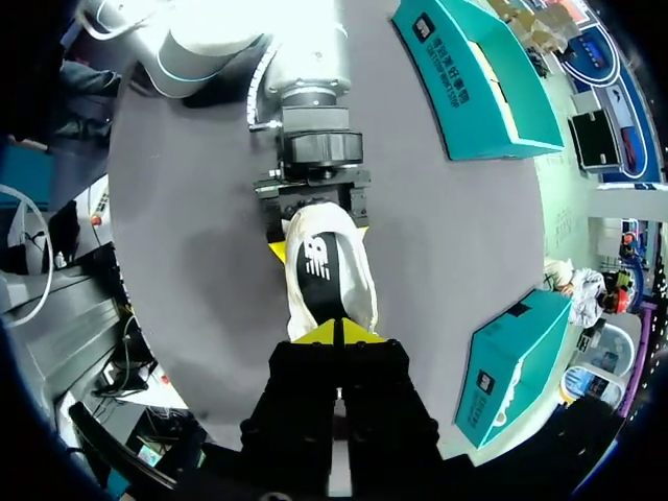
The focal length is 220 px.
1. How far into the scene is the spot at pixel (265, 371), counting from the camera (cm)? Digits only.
30.2
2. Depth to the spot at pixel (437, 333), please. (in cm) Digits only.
36.7
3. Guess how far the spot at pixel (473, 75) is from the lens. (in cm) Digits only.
21.3
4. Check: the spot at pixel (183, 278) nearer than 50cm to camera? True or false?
true
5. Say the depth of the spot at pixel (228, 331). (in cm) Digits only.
28.5
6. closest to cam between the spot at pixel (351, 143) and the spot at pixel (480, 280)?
spot at pixel (351, 143)
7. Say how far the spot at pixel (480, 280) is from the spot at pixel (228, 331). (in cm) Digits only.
47.0
